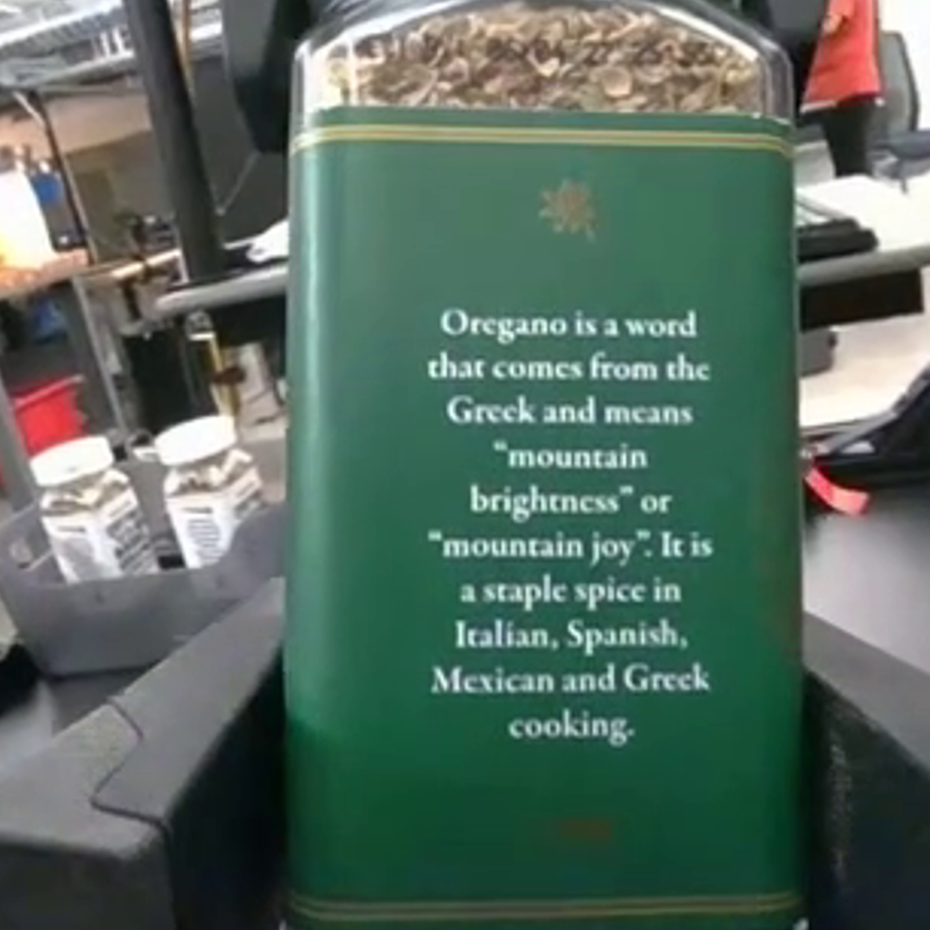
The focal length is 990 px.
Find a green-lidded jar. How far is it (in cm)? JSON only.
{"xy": [548, 490], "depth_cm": 7.8}
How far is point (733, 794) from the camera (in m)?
0.077
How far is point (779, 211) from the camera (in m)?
0.080
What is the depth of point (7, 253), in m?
3.074
